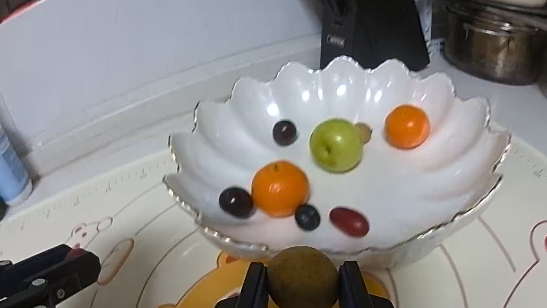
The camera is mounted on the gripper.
Not the length, the width: how wide is the green apple @ column 334, row 142 in inches? Answer in a sentence. I'd put it at 1.8 inches.
From the camera, how far is the green apple @ column 334, row 142 in inches? Tell me briefly. Somewhere near 11.1 inches.
Which one is more in the foreground, the black knife block @ column 378, row 26 or the round brown fruit @ column 301, row 276? Tell me briefly. Going with the round brown fruit.
